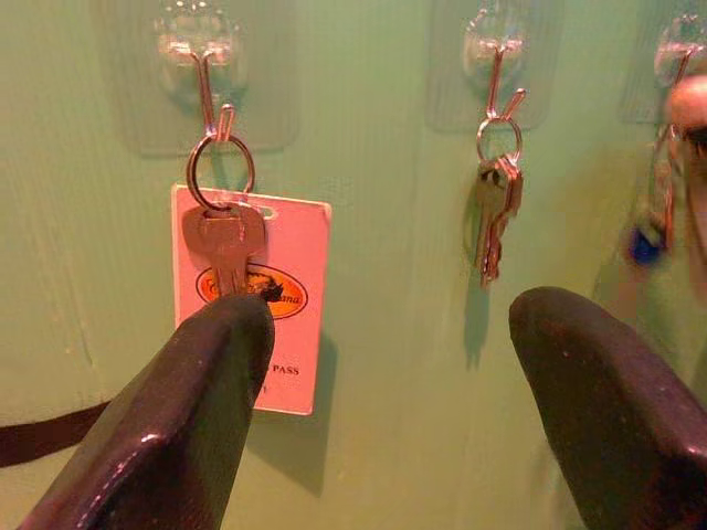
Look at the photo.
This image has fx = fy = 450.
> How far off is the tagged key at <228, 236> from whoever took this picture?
145 millimeters.
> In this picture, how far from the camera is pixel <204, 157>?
144 millimeters.
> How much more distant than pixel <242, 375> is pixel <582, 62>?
103 millimeters.
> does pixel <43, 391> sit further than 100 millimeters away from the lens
Yes.
